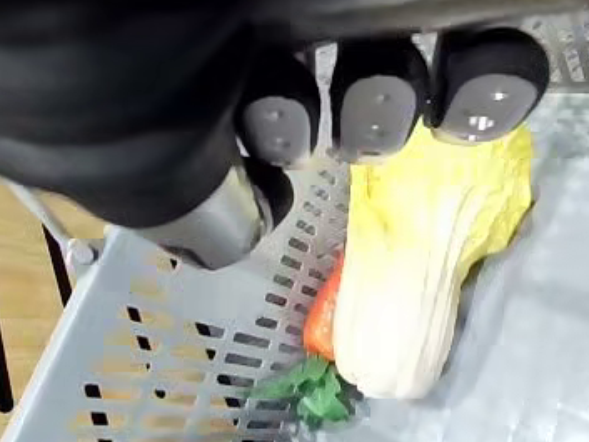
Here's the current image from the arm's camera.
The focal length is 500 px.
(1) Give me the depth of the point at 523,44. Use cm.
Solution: 8.7 cm.
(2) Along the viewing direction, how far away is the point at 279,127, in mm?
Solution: 94 mm.
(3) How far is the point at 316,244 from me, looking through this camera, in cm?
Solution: 35.3 cm.
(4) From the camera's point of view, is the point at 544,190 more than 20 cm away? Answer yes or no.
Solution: Yes.
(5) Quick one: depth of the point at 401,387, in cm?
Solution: 30.2 cm.
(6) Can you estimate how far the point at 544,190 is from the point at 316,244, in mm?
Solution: 147 mm.
